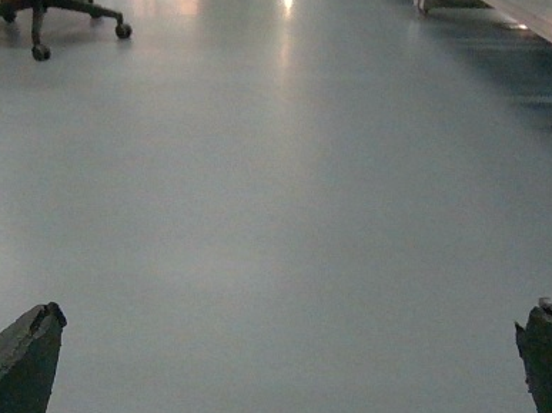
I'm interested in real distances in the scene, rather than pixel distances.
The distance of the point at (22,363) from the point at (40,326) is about 0.008 m.
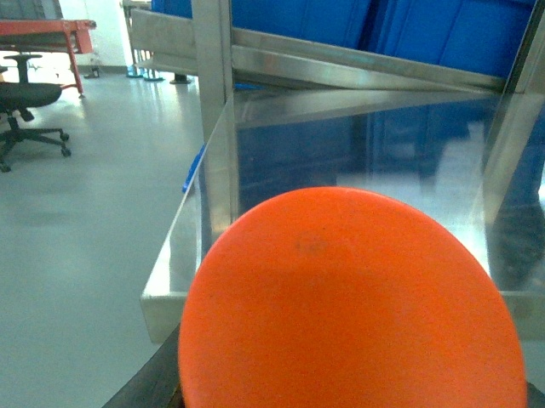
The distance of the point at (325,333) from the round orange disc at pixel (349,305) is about 0.007 m.
